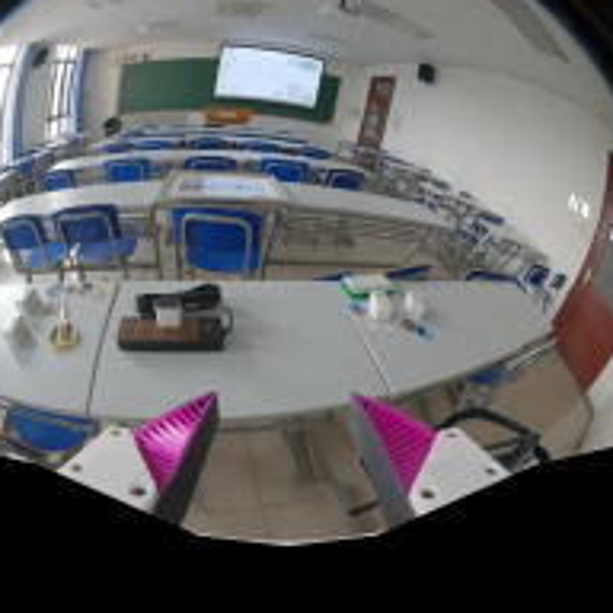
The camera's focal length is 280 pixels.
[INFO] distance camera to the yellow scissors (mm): 455
